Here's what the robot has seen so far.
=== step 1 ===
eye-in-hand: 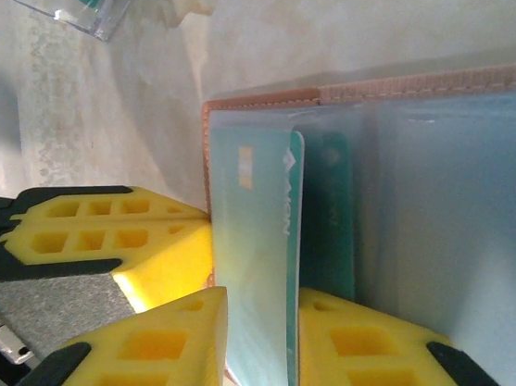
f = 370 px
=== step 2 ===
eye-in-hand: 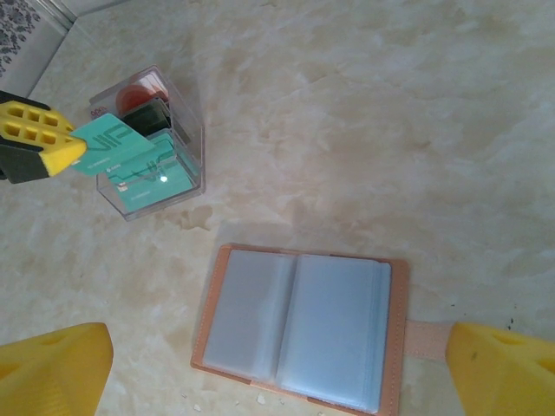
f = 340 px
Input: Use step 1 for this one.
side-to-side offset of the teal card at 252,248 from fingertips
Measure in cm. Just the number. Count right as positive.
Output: -0.2
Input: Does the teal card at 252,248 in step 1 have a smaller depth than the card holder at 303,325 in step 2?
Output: yes
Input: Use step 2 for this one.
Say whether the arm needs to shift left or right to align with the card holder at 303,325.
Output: right
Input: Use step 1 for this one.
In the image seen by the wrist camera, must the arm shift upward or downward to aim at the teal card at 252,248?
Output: up
